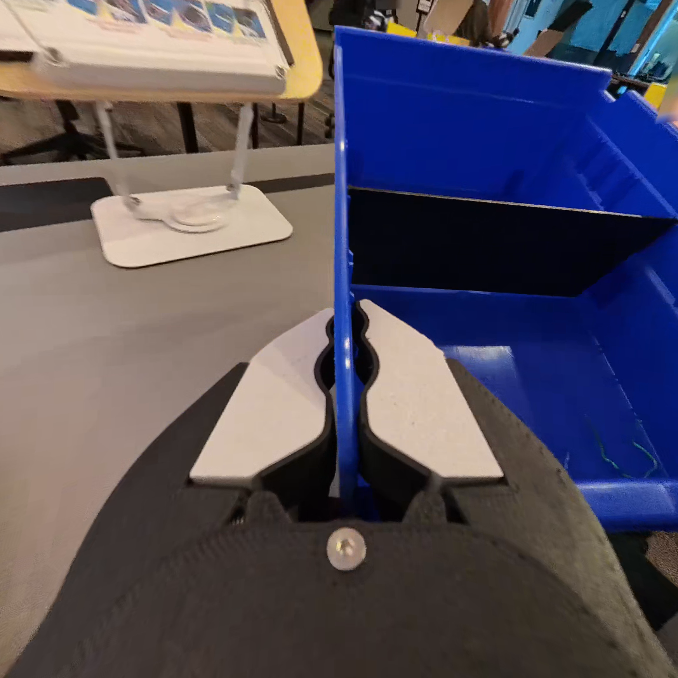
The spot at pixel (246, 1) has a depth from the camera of 32 cm.
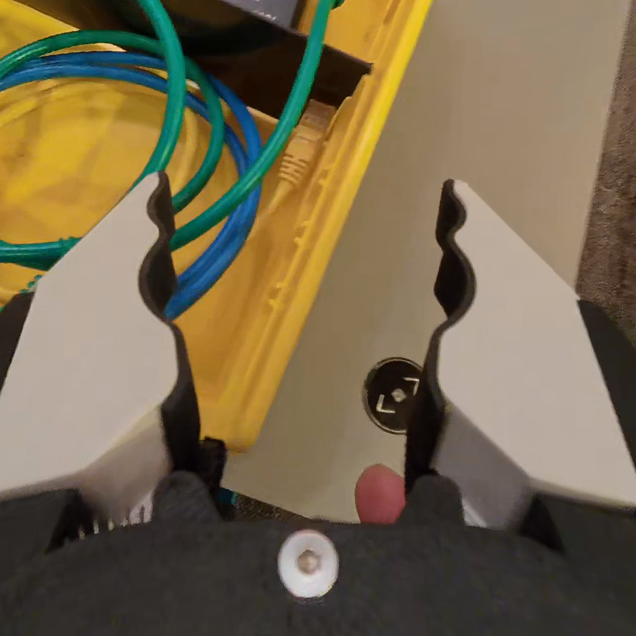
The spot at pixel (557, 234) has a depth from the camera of 27 cm.
